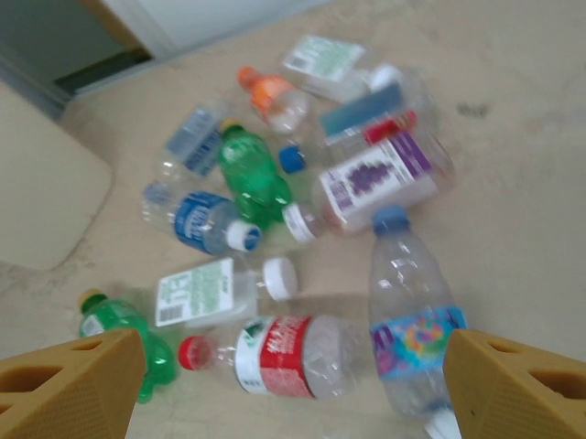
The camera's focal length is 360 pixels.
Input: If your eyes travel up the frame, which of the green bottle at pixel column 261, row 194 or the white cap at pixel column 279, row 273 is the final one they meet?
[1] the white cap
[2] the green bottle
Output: 2
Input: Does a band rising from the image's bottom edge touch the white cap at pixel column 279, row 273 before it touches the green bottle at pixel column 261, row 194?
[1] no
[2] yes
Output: 2
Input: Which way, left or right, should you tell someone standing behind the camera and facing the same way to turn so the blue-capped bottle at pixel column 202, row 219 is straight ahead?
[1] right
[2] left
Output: 2
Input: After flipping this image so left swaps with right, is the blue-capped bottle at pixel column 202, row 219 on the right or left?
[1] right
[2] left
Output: 1
